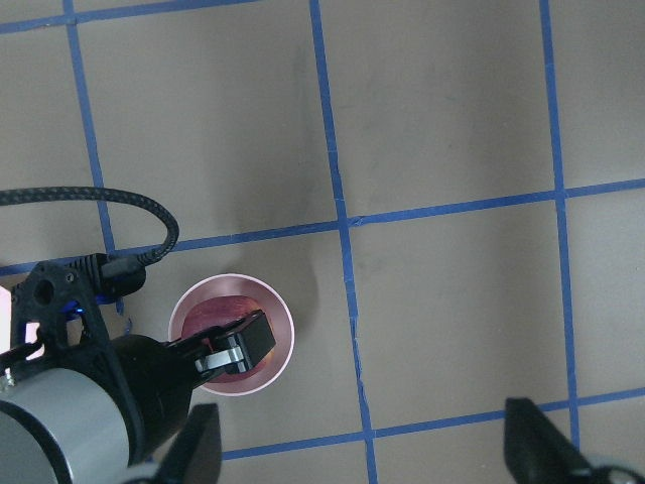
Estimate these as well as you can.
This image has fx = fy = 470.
Query: What is the distance between the camera and pixel (x=111, y=159)? Measure in cm.
Result: ~47.7cm
Query: I need to know which is nearer the camera, pixel (x=605, y=403) or pixel (x=186, y=398).
Result: pixel (x=186, y=398)
Query: What's the range from the camera to pixel (x=279, y=50)? Measure in cm.
Result: ~47.2cm
Query: How far does pixel (x=405, y=55) lie from the point of view of this shot? Measure in cm.
Result: ~47.8cm
Query: Looking at this photo, what's the depth of pixel (x=371, y=125)? Measure in cm.
Result: ~48.5cm
Query: Give the depth of pixel (x=325, y=334) relative to the camera. Measure in cm.
Result: ~50.9cm
